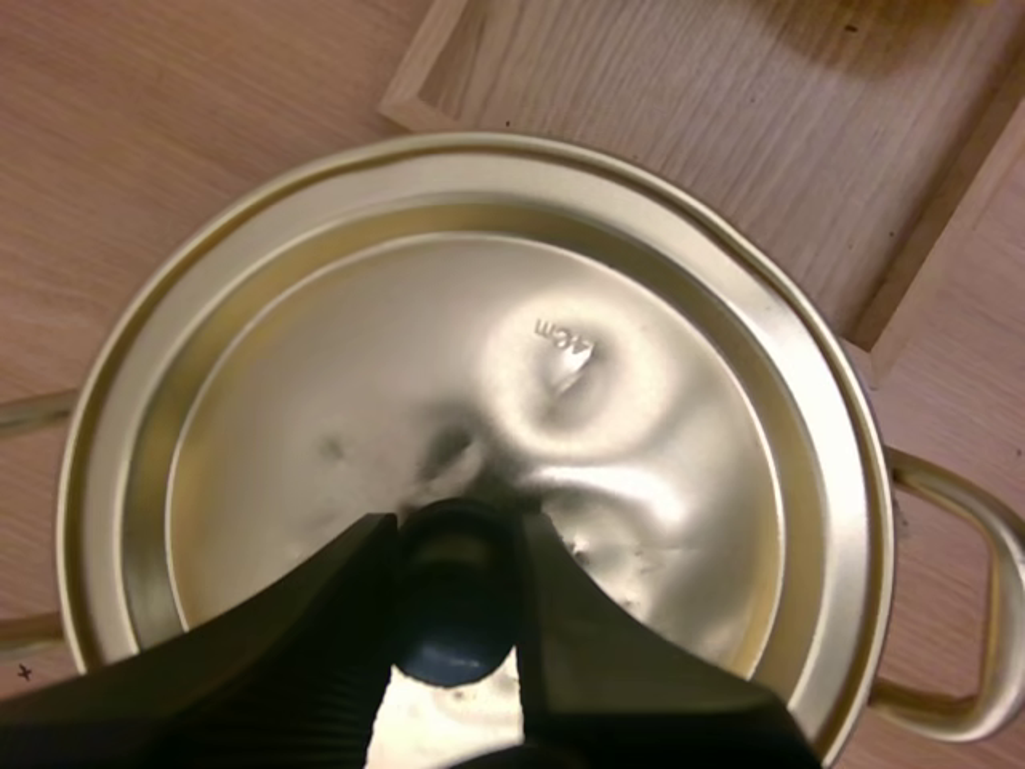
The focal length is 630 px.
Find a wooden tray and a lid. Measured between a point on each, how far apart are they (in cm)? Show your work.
Wooden tray: pixel (852, 128), depth ≈ 18.4 cm
Lid: pixel (492, 319), depth ≈ 12.9 cm
Offset in the image plane ≈ 12.2 cm
Depth offset = 18.4 - 12.9 = 5.5 cm
Distance = √(offset in the image plane² + depth offset²) = √(12.2² + 5.5²) = 13.4 cm
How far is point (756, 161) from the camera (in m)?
0.185
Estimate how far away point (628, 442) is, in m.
0.131
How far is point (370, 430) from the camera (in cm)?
13.5
